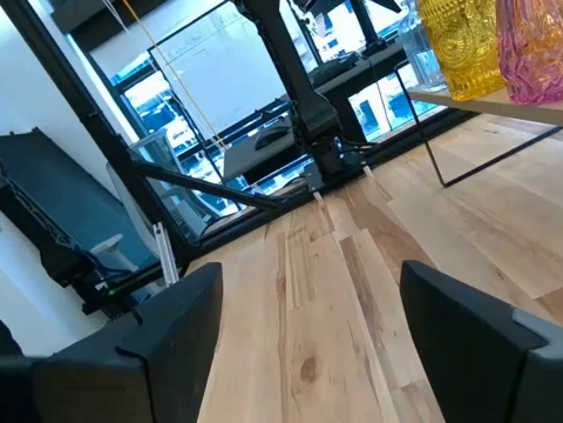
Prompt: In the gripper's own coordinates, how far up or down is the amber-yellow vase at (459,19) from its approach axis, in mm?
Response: 95 up

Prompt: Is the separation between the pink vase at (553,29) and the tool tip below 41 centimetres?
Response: yes

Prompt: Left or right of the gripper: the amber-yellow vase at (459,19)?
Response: right

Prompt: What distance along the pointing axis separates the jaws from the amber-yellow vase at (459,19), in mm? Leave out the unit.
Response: 250

